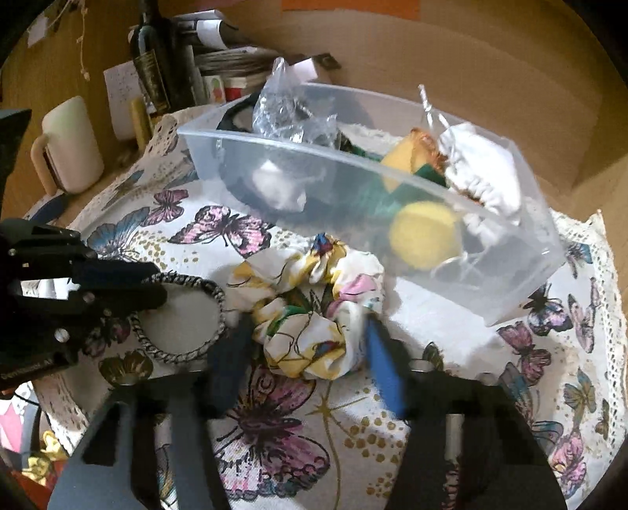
Operator: Quick one: the floral scrunchie at pixel [306, 300] or the dark wine bottle at pixel [177, 96], which is farther out from the camera?
[1] the floral scrunchie
[2] the dark wine bottle
Robot: 2
Operator: width of the floral scrunchie at pixel [306, 300]?
[1] 0.070 meters
[2] 0.137 meters
[3] 0.036 meters
Robot: 1
